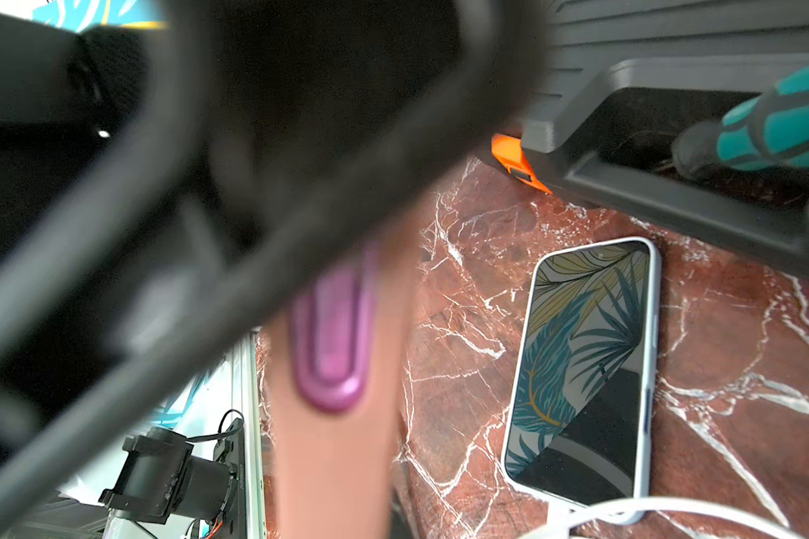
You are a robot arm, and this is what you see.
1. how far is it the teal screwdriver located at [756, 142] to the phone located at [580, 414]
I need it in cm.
14.3 cm
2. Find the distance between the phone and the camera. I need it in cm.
21.4 cm
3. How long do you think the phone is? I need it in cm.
14.9 cm
